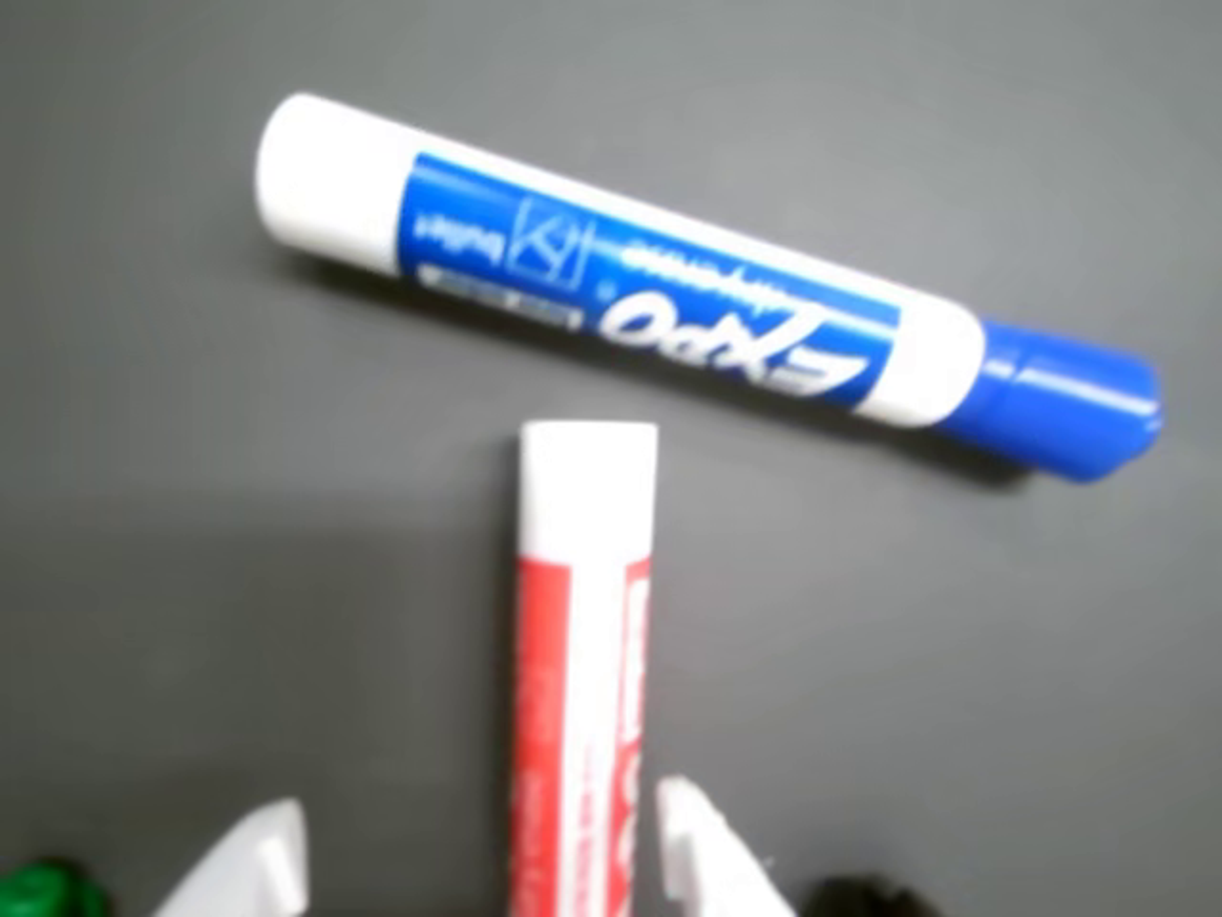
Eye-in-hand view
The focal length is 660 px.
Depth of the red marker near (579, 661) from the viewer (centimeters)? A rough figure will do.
8 cm

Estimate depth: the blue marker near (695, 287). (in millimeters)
86 mm

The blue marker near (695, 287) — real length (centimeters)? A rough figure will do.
12 cm

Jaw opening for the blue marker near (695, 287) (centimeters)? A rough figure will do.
2 cm

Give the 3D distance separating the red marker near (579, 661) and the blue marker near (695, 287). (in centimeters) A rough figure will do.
5 cm

